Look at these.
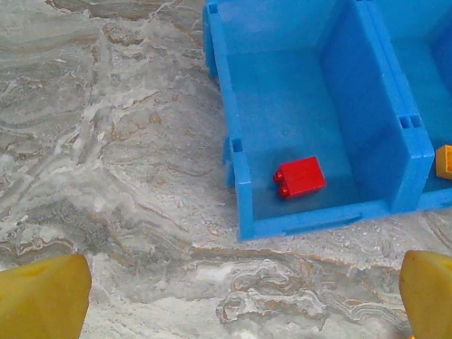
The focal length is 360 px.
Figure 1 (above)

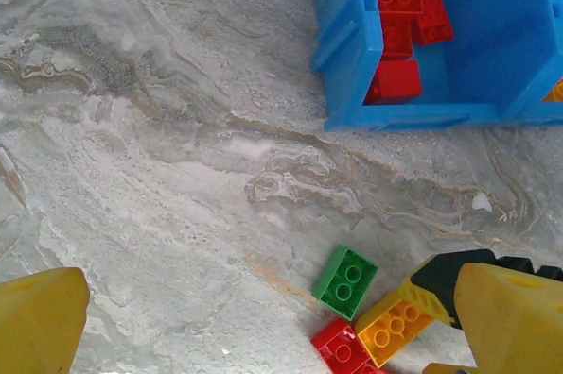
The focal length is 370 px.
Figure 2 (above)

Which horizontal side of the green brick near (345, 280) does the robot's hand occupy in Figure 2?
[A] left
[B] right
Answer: A
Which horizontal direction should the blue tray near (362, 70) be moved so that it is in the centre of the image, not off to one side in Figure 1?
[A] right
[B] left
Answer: B
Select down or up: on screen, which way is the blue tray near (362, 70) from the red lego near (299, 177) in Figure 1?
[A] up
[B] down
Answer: A
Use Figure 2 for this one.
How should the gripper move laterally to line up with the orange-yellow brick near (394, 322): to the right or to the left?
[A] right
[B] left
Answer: A
